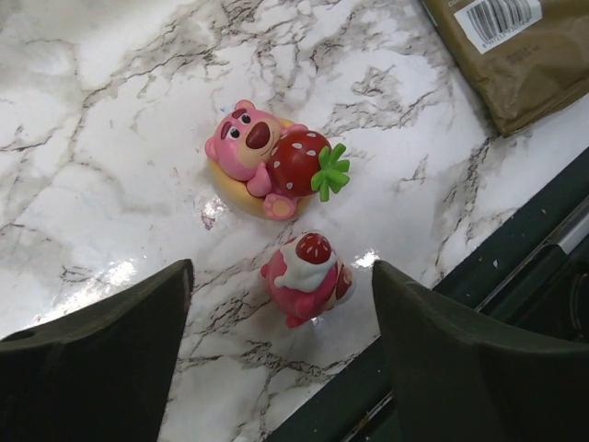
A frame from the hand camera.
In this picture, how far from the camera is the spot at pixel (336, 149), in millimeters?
156 mm
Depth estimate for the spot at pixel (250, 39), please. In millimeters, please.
214 mm
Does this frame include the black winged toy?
no
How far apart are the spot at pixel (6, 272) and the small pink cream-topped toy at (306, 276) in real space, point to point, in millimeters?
144 mm
